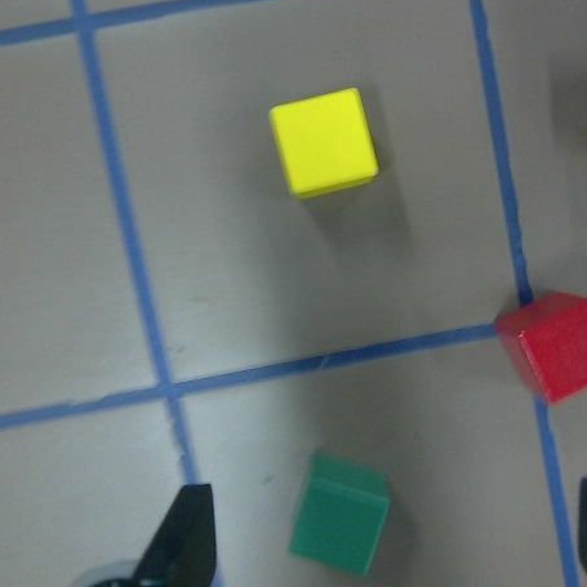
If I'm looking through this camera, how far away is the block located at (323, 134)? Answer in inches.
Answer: 13.2 in
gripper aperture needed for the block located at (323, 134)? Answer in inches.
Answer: 2.0 in
